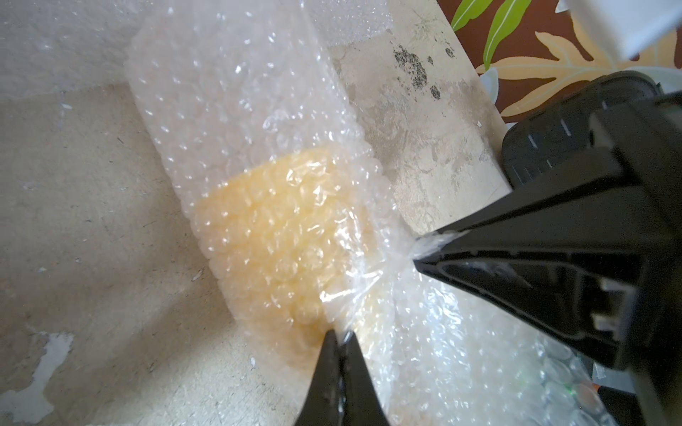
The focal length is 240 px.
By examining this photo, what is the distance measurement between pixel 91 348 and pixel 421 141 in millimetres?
301

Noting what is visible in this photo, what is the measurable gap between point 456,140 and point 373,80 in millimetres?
137

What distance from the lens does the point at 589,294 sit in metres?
0.081

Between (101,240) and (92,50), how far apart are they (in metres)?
0.108

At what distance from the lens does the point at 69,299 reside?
0.379 feet

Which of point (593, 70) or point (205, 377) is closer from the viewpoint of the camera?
point (205, 377)

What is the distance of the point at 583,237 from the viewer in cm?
6.8

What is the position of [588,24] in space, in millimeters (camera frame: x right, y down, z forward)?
(341, -238, 327)

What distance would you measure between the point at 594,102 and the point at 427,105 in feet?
0.547

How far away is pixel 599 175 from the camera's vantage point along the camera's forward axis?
0.251 ft

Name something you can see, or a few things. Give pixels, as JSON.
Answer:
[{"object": "bubble wrap tube", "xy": [236, 110]}, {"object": "yellow goblet", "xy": [272, 228]}]

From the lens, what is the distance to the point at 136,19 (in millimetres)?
157

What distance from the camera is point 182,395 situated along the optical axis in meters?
0.127

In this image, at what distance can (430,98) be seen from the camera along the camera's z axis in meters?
0.305

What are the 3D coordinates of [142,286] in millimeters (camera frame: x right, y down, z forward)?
(-107, 39, 130)

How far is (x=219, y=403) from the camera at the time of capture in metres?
0.134

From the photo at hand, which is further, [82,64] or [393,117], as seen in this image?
[393,117]
